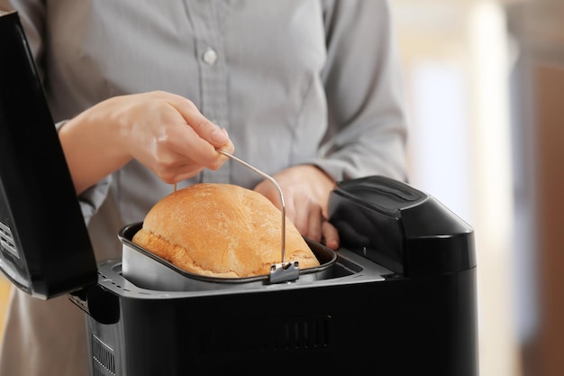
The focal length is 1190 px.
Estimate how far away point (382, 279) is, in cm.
103.3
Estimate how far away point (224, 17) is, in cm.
143.8
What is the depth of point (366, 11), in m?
1.57
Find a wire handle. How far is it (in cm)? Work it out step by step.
Location: (277, 187)
Opposite edges: (220, 149), (285, 261)
Size in the image = √((285 - 220)² + (261 - 149)²) = 129 px
Actual size ≈ 11.8 cm
Distance = focal length · actual size / size in the image = 1190 · 11.8 / 129 = 108.9 cm
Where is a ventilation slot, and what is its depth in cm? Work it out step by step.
Location: (268, 337)
Opposite edges: (201, 343), (332, 332)
Size in the image = √((332 - 201)² + (343 - 332)²) = 131 px
Actual size ≈ 11.1 cm
Distance = focal length · actual size / size in the image = 1190 · 11.1 / 131 = 100.8 cm
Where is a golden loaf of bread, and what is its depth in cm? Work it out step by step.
Location: (221, 232)
Opposite edges: (143, 221), (309, 248)
Size in the image = √((309 - 143)² + (248 - 221)²) = 168 px
Actual size ≈ 15.2 cm
Distance = focal length · actual size / size in the image = 1190 · 15.2 / 168 = 107.7 cm
